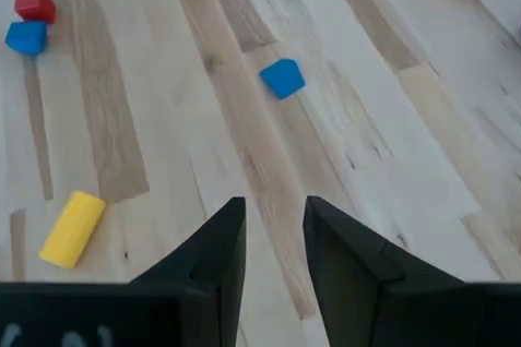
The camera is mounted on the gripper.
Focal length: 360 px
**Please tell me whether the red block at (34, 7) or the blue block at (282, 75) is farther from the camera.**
The red block

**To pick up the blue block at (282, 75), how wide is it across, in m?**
Approx. 0.035 m

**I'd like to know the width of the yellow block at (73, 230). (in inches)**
Approx. 1.2 in

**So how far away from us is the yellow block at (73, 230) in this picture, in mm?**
Approx. 296 mm

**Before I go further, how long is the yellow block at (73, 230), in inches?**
Approx. 2.4 in

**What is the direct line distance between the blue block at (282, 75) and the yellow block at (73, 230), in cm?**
Approx. 23.7 cm

